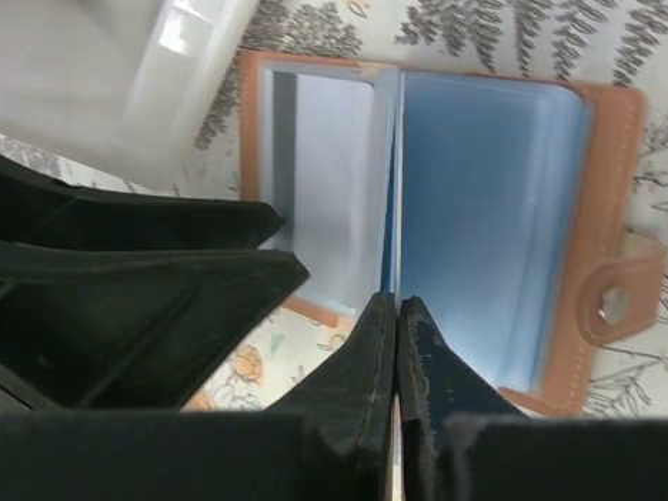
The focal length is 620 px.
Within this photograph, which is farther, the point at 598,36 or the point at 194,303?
the point at 194,303

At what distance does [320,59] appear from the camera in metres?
0.240

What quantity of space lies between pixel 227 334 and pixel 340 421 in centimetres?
13.7

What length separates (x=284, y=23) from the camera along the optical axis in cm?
25.1

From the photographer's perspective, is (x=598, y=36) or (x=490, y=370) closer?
(x=598, y=36)

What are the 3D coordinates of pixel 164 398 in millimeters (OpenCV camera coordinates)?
(-54, 48, 207)

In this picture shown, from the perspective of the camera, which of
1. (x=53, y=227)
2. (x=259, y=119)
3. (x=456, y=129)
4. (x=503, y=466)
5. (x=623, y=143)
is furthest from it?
(x=259, y=119)

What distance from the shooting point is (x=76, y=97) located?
0.268 m

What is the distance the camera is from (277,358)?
279 millimetres

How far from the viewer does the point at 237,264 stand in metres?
0.202

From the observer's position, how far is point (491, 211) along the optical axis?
186 mm

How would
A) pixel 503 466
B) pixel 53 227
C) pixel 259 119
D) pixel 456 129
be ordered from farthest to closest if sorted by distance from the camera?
pixel 259 119 > pixel 53 227 > pixel 456 129 > pixel 503 466

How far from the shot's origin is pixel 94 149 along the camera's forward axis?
25.4cm

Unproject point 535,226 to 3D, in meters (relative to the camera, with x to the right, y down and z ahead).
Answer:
(0.060, -0.007, 0.179)

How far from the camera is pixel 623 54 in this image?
169 mm

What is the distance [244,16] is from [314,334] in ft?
0.420

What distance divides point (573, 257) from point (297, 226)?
0.112 metres

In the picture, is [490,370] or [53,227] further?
[53,227]

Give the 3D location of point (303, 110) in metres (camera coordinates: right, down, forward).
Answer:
(-0.011, -0.053, 0.235)

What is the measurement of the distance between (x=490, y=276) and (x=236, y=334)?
85 mm

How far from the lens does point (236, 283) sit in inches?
8.03

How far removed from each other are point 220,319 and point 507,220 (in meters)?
0.097
